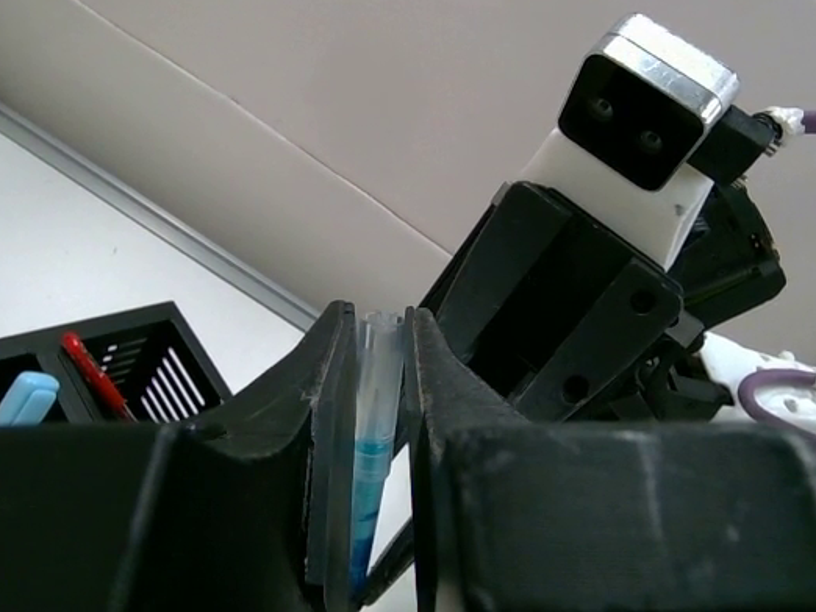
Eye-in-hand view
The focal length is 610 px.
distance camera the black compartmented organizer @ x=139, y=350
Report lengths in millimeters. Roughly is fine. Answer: Approx. 439 millimetres.
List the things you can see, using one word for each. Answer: gripper, tube, liquid, camera, organizer, cable, wall
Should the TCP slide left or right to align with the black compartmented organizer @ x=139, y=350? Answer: Left.
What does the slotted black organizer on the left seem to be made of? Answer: Black plastic
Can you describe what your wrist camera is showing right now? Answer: My black gripper fingers are around a clear tube with blue liquid in it, with another black robotic arm or gripper carrying a camera close by and a black organizer on a white surface to the left.
